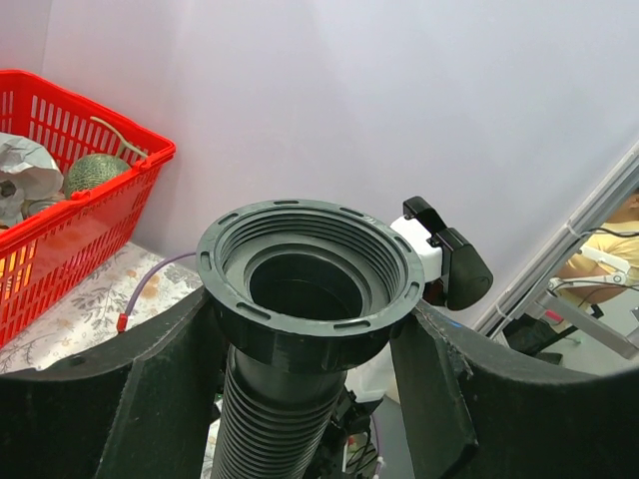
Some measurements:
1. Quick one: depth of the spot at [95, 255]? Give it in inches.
That's 26.6 in.
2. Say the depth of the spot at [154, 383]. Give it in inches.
The depth is 3.1 in.
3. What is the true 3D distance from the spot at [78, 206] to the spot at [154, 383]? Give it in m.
My estimate is 0.483 m.
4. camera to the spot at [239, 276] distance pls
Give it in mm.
Maybe 121 mm.
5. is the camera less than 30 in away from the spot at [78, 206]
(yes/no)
yes
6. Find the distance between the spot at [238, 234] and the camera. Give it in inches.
5.1 in, roughly.
